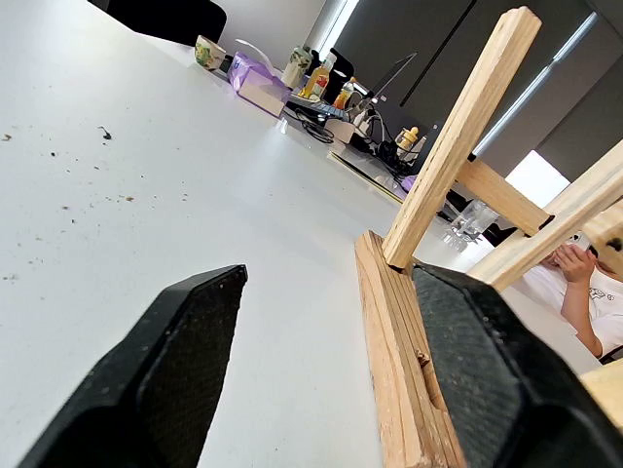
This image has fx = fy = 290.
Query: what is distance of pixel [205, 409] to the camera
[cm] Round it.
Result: 7
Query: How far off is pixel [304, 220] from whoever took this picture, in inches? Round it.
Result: 12
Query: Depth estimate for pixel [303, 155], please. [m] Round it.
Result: 0.52
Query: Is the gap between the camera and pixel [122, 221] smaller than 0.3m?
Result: yes
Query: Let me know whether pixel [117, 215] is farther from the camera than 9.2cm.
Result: yes
